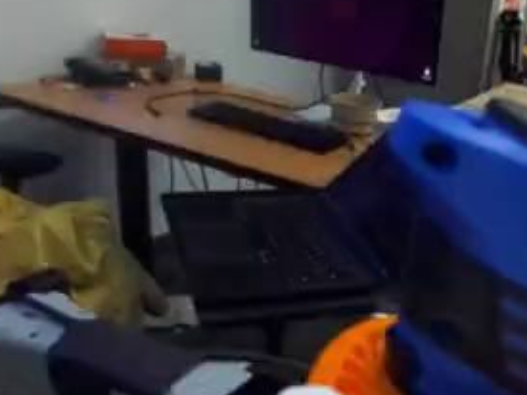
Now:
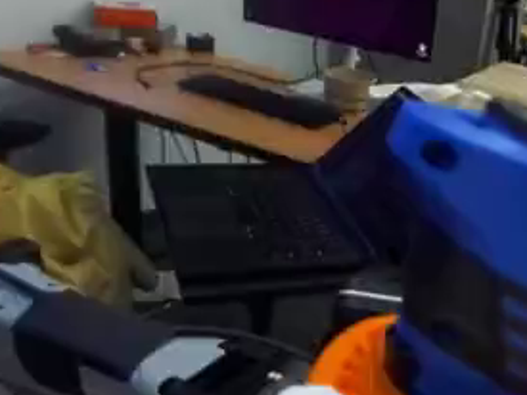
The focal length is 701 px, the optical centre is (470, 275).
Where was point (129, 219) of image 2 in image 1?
[136, 246]
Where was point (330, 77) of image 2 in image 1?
[337, 102]
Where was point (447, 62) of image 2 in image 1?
[451, 85]
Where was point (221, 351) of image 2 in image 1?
[248, 375]
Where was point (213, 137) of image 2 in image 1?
[223, 163]
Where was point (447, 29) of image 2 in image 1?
[450, 52]
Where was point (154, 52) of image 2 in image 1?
[163, 82]
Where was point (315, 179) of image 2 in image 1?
[325, 203]
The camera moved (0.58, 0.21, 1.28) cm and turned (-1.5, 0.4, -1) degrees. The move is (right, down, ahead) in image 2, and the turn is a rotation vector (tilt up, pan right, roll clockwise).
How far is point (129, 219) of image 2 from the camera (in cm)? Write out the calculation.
In image 1: (136, 246)
Lens distortion: small
Corrected for the turn = (136, 246) rotated by (1.5, -0.4, 1) degrees = (130, 222)
Parallax in y = 222 - 219 = 3 px, too small to triangulate
Depth by eye ≈ 240.0 cm
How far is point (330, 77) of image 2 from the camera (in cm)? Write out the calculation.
In image 1: (337, 102)
Lens distortion: small
Corrected for the turn = (337, 102) rotated by (1.5, -0.4, 1) degrees = (334, 80)
Parallax in x = 334 - 330 = 4 px, too small to triangulate
Depth by eye ≈ 183.1 cm
